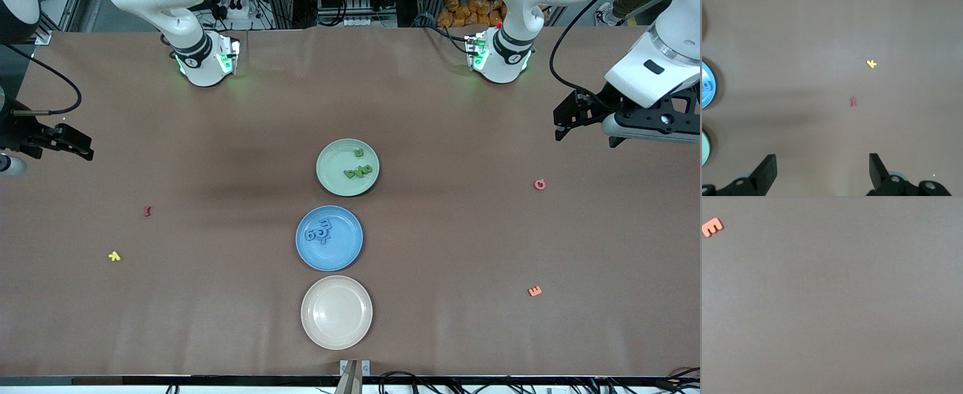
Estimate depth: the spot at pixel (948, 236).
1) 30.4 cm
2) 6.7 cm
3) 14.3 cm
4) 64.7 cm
4) 64.7 cm
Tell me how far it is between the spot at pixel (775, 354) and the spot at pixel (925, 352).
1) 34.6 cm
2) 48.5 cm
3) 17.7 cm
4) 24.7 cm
4) 24.7 cm
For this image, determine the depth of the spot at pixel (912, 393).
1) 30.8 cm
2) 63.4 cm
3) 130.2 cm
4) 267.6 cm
2) 63.4 cm
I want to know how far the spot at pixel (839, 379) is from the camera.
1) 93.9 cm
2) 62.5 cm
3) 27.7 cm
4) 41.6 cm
2) 62.5 cm
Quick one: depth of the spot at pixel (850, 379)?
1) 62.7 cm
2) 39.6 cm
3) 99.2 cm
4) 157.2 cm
1) 62.7 cm
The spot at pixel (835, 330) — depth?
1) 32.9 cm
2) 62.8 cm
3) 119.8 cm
2) 62.8 cm
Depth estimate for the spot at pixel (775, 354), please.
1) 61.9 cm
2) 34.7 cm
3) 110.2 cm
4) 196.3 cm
1) 61.9 cm
